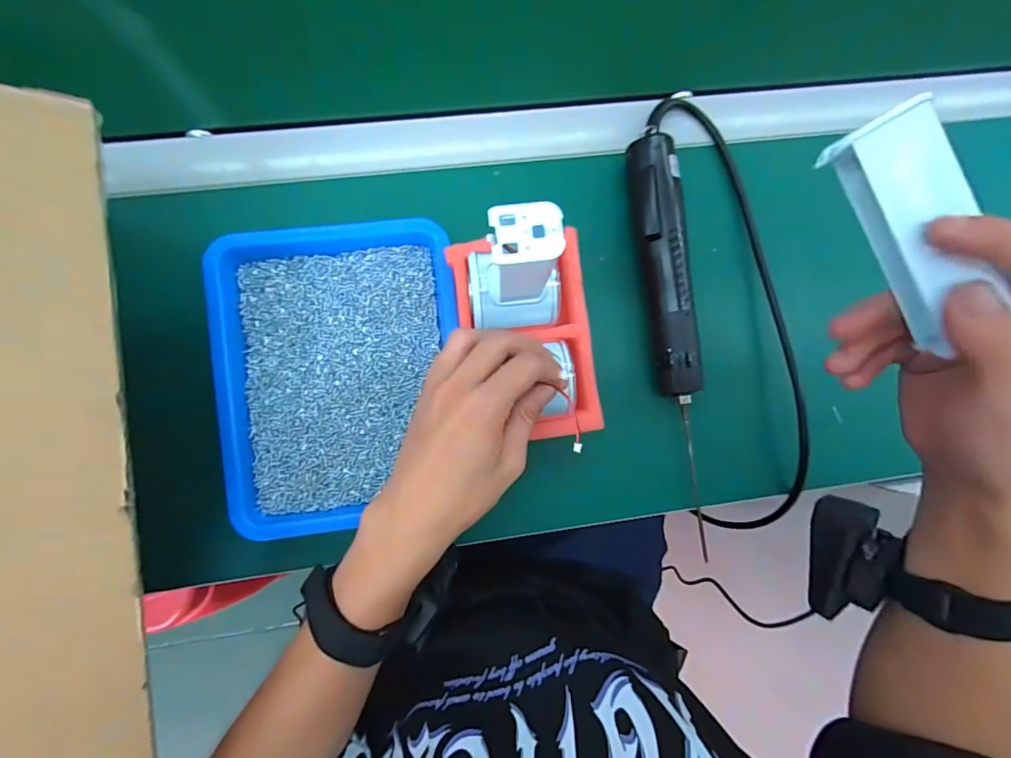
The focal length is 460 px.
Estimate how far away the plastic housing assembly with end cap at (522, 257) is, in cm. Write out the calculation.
Edges: (516, 203), (516, 328)
Real size: about 7.0 cm
Apparent size = 328 - 203 = 125 px
Depth = focal length * real size / apparent size = 460 * 7.0 / 125 = 25.8 cm
